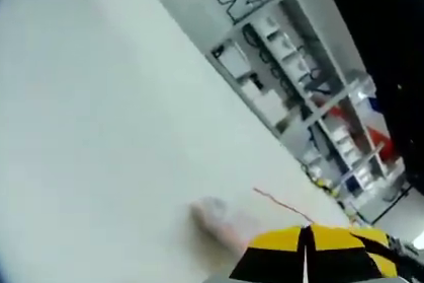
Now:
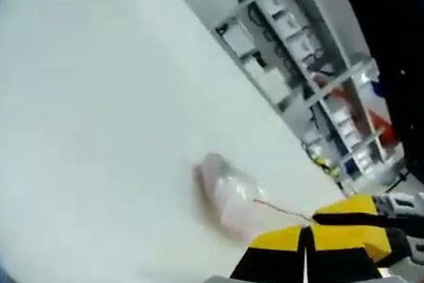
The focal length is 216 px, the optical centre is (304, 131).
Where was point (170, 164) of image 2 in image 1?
[161, 217]
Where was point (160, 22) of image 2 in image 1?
[150, 54]
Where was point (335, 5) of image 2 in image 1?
[329, 23]
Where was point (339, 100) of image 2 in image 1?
[337, 119]
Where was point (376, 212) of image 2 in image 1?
moved
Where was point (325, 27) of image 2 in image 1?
[320, 47]
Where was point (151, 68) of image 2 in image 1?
[139, 110]
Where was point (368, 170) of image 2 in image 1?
[370, 187]
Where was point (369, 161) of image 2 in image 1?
[370, 177]
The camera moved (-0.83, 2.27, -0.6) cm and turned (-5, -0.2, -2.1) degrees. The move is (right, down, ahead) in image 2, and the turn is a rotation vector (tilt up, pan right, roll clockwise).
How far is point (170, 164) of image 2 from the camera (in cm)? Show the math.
In image 1: (161, 217)
Lens distortion: too large to triangulate
Depth ≈ 12.9 cm
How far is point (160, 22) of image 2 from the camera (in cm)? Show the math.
In image 1: (150, 54)
Lens distortion: too large to triangulate
Depth ≈ 28.6 cm
